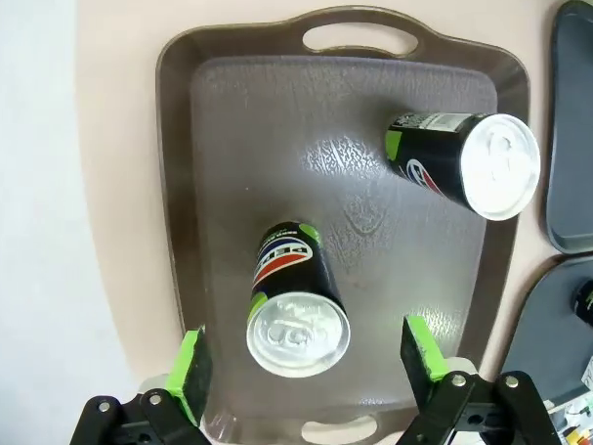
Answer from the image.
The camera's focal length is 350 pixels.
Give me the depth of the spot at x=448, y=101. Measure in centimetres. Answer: 25.2 cm
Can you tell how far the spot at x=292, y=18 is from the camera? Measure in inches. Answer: 8.2 in
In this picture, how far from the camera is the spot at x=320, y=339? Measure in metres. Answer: 0.171 m
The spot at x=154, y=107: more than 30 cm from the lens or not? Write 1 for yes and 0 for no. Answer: 0
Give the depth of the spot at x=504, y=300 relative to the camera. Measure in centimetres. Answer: 32.2 cm
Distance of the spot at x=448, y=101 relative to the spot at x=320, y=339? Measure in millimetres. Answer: 206 mm
